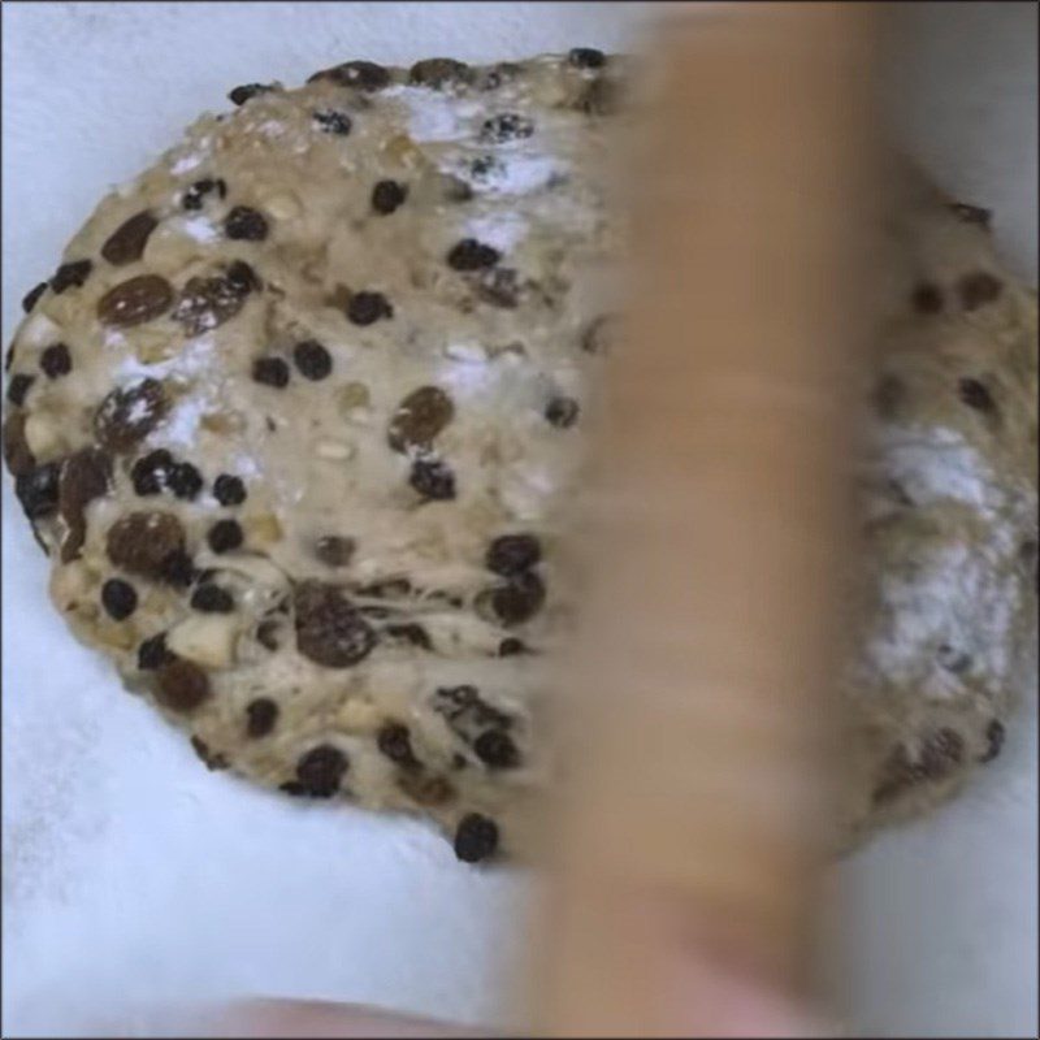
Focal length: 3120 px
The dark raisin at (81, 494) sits 48 cm from the camera.
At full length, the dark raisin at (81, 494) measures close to 2 cm.
